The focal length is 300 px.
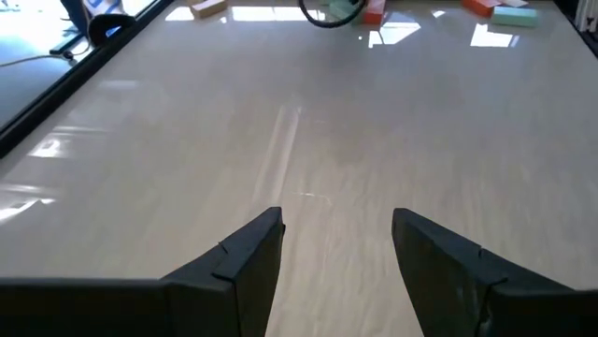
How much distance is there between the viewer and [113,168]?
0.338 metres

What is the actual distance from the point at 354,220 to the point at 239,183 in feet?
0.401

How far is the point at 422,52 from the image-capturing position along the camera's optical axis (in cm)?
44.0

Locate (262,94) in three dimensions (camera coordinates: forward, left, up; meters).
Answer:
(0.405, 0.053, 0.104)

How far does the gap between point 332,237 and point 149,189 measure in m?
0.197

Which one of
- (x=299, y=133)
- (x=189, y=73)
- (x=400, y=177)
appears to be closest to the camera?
(x=400, y=177)

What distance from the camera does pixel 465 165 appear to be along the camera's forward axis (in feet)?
1.004

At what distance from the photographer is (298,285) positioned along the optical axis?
242mm

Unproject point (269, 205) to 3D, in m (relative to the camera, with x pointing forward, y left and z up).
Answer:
(0.292, 0.031, -0.032)

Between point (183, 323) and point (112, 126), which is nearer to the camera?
point (183, 323)

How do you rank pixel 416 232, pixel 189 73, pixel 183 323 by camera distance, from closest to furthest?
pixel 183 323, pixel 416 232, pixel 189 73

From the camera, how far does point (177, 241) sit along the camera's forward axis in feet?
0.902

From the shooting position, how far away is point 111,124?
388mm

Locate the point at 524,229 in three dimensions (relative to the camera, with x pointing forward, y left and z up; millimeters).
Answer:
(258, -192, -50)

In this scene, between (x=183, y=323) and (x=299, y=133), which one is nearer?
(x=183, y=323)

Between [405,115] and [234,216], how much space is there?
228mm

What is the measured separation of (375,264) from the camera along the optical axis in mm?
248

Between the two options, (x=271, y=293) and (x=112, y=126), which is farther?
(x=112, y=126)

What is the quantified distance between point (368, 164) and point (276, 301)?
162 mm

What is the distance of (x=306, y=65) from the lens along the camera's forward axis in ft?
1.451

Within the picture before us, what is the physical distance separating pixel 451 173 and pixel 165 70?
42.2 centimetres

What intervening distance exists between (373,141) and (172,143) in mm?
233

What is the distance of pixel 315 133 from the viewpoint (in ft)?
1.150
